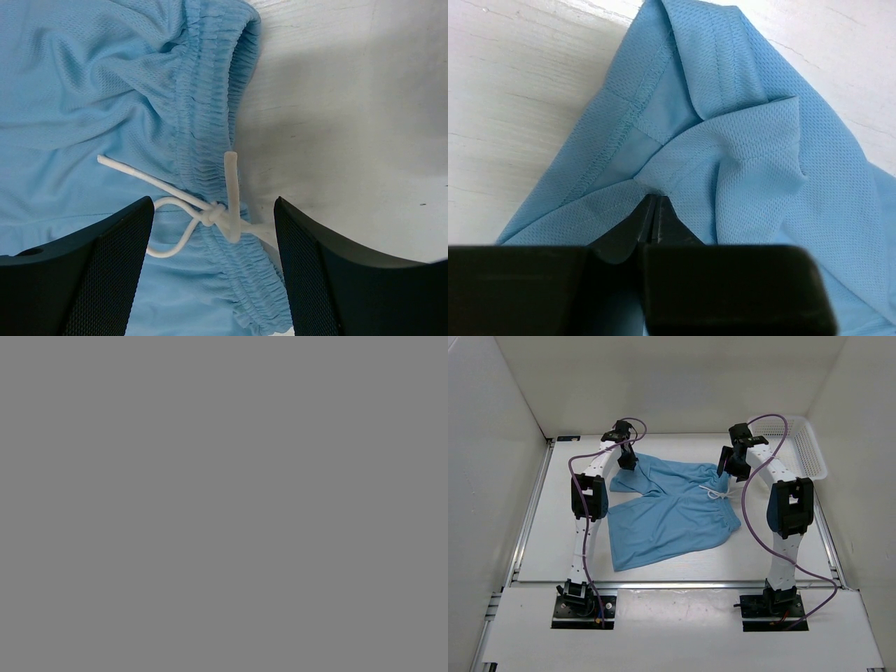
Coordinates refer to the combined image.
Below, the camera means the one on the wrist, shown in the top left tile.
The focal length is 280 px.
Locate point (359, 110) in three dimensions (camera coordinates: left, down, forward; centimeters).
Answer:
(-9.4, -4.3, 19.0)

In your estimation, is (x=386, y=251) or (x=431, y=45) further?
(x=386, y=251)

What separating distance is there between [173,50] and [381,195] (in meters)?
0.189

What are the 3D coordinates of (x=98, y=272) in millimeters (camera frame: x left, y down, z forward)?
(40, 31, 86)

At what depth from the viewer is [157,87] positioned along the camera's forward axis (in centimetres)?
17.0

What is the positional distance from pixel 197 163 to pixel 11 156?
0.553 ft

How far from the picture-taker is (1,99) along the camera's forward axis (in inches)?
8.06

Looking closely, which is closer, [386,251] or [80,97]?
[80,97]

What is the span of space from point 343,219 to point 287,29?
0.156 m

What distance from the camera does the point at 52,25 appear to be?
0.161 m

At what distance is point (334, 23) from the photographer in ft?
0.551

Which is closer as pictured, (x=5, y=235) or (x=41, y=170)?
(x=41, y=170)

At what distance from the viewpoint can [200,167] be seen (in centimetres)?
19.5

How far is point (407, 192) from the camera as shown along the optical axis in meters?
0.214

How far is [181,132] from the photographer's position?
19.0 cm

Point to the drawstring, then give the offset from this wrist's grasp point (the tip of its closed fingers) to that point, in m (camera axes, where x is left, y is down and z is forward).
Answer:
(133, 170), offset (0.065, -0.017, 0.065)

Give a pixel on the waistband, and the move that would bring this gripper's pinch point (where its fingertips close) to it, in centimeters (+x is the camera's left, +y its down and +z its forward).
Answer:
[211, 105], offset (0.2, -5.6, 1.5)

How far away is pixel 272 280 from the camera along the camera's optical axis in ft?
0.821

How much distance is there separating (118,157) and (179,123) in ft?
0.213
